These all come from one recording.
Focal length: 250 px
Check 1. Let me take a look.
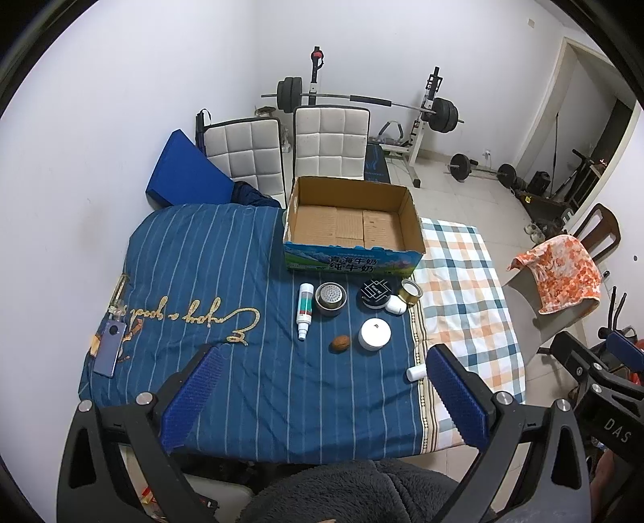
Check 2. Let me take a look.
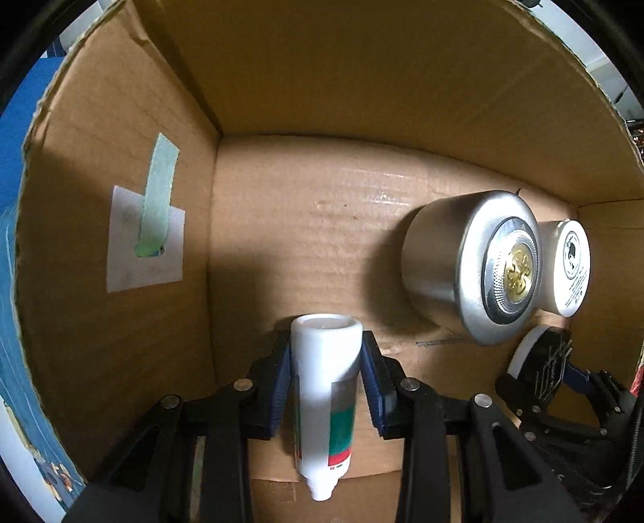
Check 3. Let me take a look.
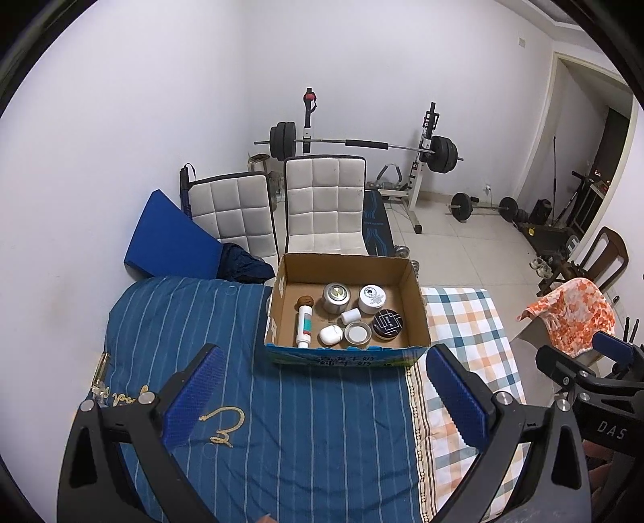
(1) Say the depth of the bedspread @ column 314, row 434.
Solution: ~0.425 metres
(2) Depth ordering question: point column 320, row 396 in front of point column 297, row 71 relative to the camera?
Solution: yes
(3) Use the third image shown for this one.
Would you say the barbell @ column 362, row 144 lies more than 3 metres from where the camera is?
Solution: no
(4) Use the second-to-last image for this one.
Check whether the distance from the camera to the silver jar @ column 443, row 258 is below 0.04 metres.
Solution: no
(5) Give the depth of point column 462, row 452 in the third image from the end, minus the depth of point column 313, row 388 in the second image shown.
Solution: 0.803 metres
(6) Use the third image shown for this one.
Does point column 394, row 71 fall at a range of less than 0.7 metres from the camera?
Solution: no
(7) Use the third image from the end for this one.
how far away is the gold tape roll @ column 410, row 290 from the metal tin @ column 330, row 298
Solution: ~0.208 metres
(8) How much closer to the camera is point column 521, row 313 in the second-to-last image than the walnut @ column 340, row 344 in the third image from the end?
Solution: 0.427 metres
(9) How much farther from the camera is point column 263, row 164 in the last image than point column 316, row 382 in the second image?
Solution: 1.759 metres
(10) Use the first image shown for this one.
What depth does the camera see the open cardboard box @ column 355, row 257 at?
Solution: ~0.573 metres
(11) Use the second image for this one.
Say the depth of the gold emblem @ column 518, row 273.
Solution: ~0.082 metres
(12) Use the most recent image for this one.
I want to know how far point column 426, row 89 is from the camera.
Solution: ~1.555 metres
